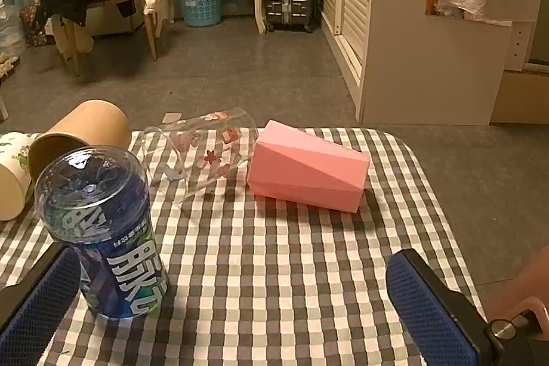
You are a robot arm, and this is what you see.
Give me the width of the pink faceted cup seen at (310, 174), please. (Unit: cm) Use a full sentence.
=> To grasp the pink faceted cup seen at (310, 174), the gripper must open about 5.8 cm.
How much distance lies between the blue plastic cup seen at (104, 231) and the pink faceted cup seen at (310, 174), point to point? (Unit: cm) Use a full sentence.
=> As the crow flies, the blue plastic cup seen at (104, 231) to the pink faceted cup seen at (310, 174) is 16.9 cm.
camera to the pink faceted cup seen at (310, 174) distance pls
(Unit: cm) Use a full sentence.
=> The estimated depth of the pink faceted cup seen at (310, 174) from the camera is 29.2 cm.
